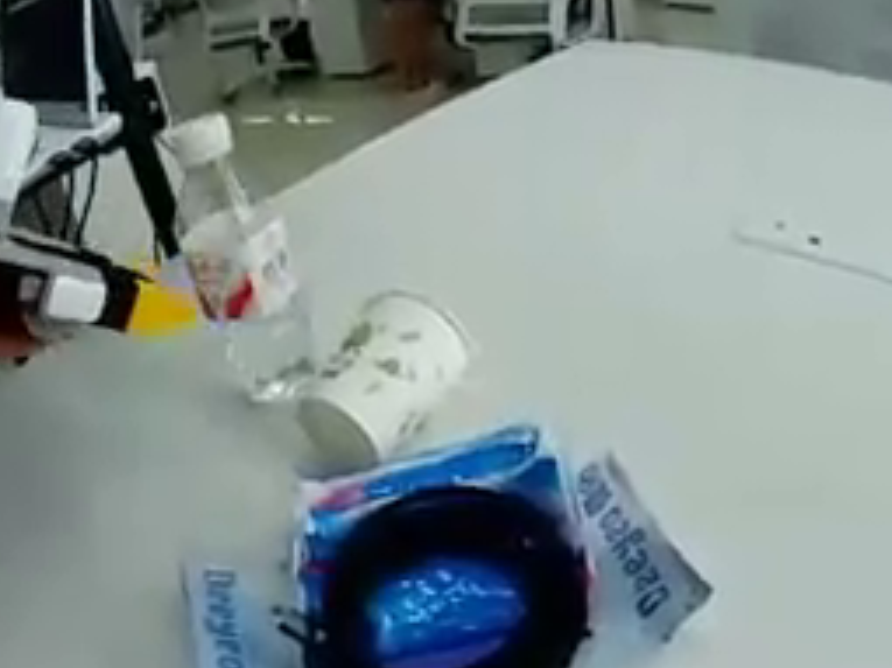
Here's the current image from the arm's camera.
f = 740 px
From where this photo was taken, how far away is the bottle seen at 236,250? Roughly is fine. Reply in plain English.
It's about 384 millimetres away.
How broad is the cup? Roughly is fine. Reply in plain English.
About 53 millimetres.
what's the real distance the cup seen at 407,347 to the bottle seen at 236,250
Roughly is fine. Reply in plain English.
113 millimetres or so.
